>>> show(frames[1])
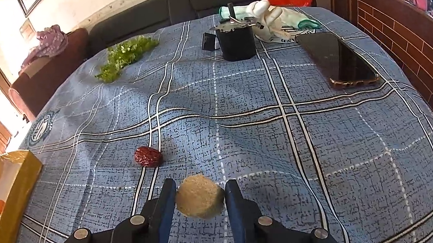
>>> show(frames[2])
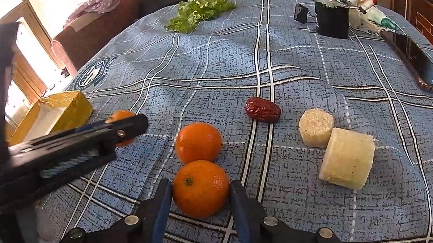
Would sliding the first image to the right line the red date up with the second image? yes
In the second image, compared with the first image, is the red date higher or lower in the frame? higher
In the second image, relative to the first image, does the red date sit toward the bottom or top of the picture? top
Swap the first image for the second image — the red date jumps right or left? right
